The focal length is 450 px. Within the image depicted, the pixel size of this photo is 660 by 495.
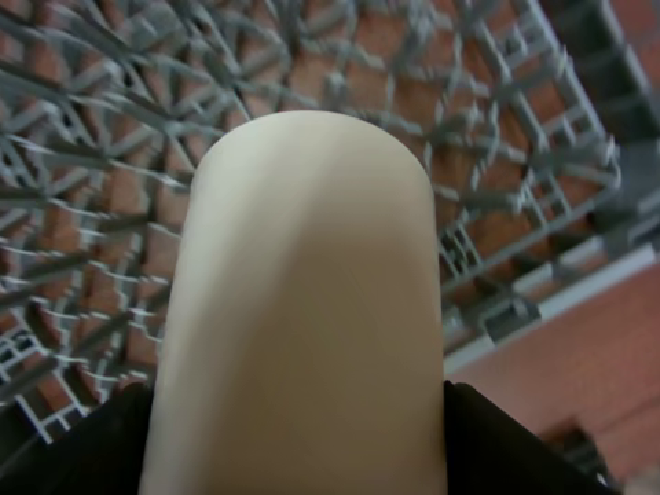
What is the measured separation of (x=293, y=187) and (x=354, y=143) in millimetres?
18

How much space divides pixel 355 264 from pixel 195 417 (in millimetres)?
39

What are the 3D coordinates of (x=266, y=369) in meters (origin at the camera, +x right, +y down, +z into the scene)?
(-0.011, 0.021, 0.075)

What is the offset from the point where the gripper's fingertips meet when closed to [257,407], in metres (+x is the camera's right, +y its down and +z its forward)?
(-0.004, -0.008, -0.022)

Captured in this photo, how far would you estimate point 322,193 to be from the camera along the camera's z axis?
0.296 feet

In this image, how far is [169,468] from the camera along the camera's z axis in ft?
0.239

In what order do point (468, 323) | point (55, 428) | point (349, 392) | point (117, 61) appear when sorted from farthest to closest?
1. point (55, 428)
2. point (117, 61)
3. point (468, 323)
4. point (349, 392)

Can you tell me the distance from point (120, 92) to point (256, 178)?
0.263 m

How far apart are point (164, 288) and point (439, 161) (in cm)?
22.0

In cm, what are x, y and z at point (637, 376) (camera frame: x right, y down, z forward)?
(24.0, 10.1, 36.6)

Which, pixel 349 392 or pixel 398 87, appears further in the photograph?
pixel 398 87

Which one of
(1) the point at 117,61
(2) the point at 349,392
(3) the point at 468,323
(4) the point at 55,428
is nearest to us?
(2) the point at 349,392

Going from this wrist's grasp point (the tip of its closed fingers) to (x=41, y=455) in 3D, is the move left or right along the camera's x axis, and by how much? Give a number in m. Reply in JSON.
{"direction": "left", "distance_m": 0.033}

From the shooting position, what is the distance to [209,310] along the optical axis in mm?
83

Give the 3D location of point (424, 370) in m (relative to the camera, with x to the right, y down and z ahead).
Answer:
(0.018, 0.024, 0.088)

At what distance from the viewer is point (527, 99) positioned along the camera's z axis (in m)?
0.318

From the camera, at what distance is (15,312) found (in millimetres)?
311

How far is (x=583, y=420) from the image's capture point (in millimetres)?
368

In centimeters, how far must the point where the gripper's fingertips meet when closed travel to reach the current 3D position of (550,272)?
22.9

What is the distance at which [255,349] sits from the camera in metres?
0.077

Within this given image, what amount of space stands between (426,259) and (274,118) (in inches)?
1.84

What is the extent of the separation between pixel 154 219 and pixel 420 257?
267 millimetres

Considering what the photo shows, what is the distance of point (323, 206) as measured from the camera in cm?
8.9

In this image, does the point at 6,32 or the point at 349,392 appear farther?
the point at 6,32

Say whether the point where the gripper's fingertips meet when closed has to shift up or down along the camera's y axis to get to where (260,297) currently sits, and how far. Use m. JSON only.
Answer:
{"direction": "up", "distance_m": 0.025}

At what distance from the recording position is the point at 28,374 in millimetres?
274

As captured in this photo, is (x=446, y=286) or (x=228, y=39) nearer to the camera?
(x=228, y=39)
